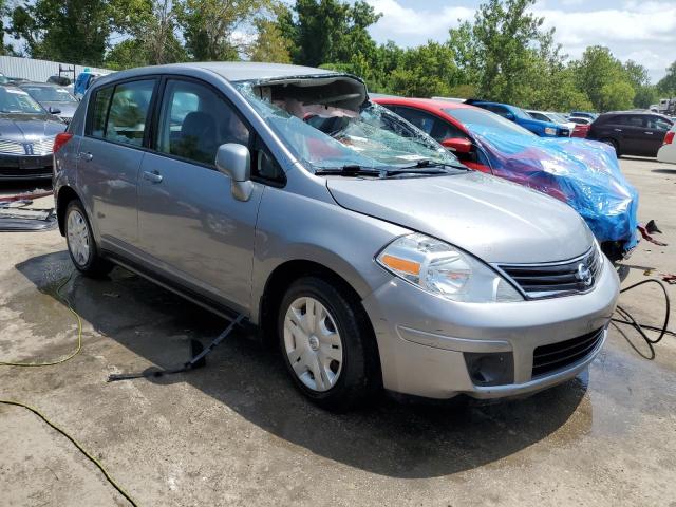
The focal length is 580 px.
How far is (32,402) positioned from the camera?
9.84 feet

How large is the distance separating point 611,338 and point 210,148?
314cm

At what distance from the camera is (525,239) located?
2707mm

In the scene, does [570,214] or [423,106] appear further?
[423,106]

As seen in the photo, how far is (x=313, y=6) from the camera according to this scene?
54125mm

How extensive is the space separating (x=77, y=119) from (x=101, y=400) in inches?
108

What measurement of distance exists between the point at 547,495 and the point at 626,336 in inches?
89.4

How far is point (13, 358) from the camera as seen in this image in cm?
348

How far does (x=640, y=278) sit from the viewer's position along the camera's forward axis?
5723 mm

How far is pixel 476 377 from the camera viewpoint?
2.54 m

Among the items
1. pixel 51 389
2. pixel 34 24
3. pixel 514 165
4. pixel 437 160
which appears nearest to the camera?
pixel 51 389

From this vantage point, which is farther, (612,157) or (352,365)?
(612,157)

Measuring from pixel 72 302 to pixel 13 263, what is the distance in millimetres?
1299

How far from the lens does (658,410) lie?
3.23 metres

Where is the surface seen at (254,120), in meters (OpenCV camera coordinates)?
(-0.47, -0.74, 3.23)

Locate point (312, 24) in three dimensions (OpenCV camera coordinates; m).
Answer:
(-2.43, -21.46, 54.12)

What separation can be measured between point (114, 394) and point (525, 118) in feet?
53.7

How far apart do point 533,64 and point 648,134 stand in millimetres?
15994

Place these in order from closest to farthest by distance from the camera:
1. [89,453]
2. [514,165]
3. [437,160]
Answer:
[89,453], [437,160], [514,165]

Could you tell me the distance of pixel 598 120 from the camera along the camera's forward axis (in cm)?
2055

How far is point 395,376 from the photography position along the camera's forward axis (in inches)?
102

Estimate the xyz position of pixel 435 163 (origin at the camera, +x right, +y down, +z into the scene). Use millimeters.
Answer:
(624, -576, 3682)

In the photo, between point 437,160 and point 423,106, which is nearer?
point 437,160
